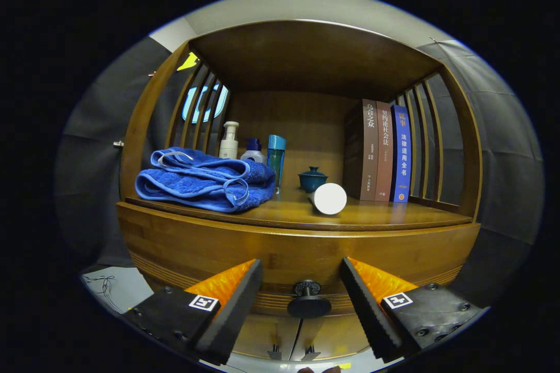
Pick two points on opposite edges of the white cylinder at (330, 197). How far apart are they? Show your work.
Actual size ~ 3.9 cm
Edges: (316, 207), (344, 189)
Apparent size = sqrt((344 - 316)**2 + (207 - 189)**2) = 33 px
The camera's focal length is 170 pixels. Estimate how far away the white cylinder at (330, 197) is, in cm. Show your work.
Depth = focal length * actual size / apparent size = 170 * 3.9 / 33 = 20.1 cm
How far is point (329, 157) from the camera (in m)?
0.487
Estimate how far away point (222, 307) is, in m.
0.064
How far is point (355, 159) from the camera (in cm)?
38.2
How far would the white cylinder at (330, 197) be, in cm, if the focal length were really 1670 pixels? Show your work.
Depth = focal length * actual size / apparent size = 1670 * 3.9 / 33 = 197.4 cm
